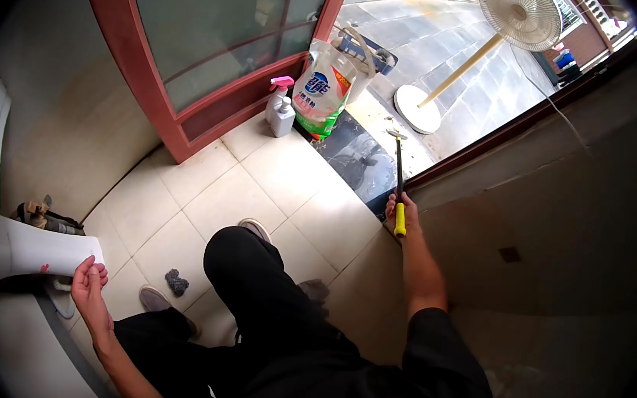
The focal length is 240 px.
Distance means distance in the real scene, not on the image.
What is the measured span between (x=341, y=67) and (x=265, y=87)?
0.286m

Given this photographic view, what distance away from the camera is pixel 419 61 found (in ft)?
4.851

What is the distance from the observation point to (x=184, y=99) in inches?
22.58

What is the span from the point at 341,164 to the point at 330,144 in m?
0.105

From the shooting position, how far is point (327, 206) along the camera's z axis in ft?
3.154

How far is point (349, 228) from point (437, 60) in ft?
5.608

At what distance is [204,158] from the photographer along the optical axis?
0.875 metres

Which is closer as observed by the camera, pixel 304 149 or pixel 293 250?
pixel 293 250

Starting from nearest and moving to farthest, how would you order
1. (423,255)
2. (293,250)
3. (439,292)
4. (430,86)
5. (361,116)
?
(439,292)
(423,255)
(293,250)
(361,116)
(430,86)

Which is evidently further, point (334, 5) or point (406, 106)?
point (406, 106)

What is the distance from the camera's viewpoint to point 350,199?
99.3cm

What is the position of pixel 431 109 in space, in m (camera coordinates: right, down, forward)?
(0.717, -0.566, 1.298)

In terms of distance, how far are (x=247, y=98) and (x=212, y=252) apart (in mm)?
628

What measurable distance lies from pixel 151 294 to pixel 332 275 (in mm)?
707

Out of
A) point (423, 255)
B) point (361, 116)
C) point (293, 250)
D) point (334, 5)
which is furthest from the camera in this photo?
point (361, 116)

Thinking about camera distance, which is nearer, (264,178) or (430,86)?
(264,178)

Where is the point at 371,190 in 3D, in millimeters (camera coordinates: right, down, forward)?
(238, -36, 1044)

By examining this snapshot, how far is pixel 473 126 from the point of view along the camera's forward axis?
4.886 feet

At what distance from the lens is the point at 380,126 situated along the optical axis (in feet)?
3.789

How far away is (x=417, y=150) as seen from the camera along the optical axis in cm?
117.6

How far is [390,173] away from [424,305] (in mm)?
759

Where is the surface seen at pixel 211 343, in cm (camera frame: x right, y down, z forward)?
(-39.3, 52.7, 68.1)

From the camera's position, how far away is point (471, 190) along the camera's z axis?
56.8cm
